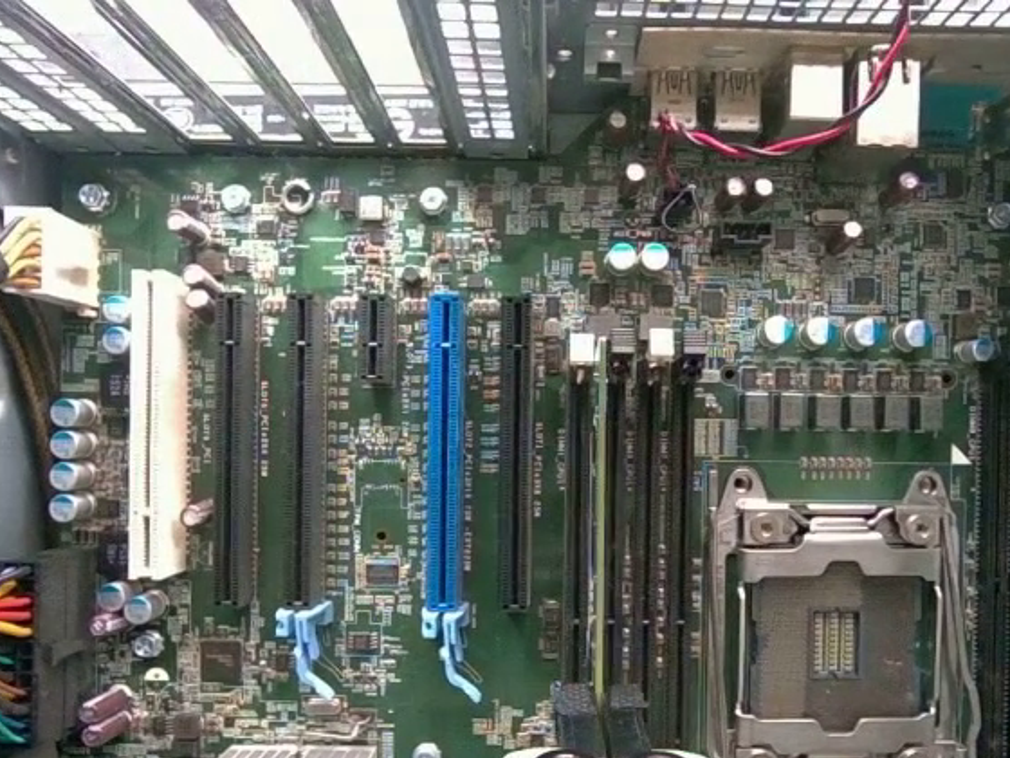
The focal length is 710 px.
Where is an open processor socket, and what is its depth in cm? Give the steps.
Position in the image: (835, 632)
Opposite edges: (707, 637), (965, 642)
Span in pixels = sqrt((965 - 707)^2 + (642 - 637)^2) = 258 px
Real span ≈ 7.9 cm
Distance from the camera = focal length * real span / span in pixels = 710 * 7.9 / 258 = 21.7 cm
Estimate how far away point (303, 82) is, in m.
0.17
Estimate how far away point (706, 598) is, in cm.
21.2
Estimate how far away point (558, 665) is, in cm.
21.3
